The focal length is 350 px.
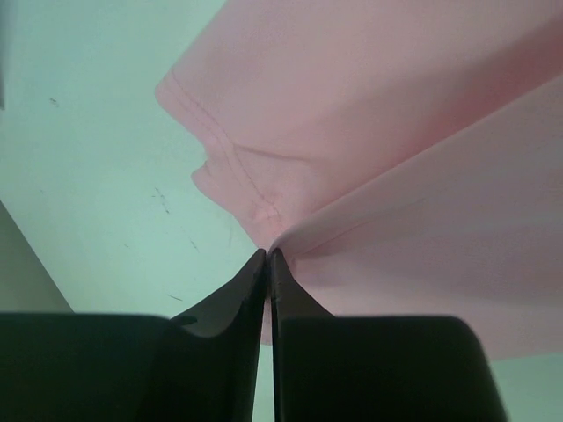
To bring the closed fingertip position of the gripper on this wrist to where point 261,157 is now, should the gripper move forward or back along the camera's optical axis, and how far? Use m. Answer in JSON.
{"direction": "forward", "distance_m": 0.035}

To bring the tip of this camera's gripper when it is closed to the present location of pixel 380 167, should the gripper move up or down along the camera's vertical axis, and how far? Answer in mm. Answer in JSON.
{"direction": "up", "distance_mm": 38}

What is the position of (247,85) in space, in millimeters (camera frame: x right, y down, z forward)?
(-17, -64, 172)

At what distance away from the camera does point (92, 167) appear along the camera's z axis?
256 mm

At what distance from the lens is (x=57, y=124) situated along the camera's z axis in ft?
0.818

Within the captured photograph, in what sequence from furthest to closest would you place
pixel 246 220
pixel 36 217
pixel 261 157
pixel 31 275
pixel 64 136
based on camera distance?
pixel 31 275
pixel 36 217
pixel 64 136
pixel 246 220
pixel 261 157

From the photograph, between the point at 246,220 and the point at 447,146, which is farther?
the point at 246,220

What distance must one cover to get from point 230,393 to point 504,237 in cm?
15.2

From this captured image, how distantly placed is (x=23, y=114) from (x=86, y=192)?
0.240 feet

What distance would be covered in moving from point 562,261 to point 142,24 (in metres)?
0.237

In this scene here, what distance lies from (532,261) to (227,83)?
171mm

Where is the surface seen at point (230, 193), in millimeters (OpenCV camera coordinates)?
(-30, -12, 205)

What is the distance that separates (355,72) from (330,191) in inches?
2.20

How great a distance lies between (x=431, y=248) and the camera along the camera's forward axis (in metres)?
0.171

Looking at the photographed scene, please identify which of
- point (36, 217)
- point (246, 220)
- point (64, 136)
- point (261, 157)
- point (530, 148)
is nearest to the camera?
point (530, 148)

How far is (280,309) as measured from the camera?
8.1 cm

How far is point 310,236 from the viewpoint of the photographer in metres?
0.177

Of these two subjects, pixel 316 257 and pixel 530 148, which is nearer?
pixel 530 148

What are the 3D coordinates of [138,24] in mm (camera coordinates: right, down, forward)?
(-77, -102, 183)

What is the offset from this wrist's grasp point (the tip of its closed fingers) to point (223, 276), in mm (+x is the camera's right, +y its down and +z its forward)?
(-36, 28, 100)

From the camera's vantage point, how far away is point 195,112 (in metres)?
0.190

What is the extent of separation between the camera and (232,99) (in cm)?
17.8

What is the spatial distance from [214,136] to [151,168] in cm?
6.4

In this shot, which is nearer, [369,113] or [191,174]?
[369,113]

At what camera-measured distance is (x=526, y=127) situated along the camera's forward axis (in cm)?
13.3

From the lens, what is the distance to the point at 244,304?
3.40 inches

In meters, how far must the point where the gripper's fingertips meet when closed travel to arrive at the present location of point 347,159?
0.059
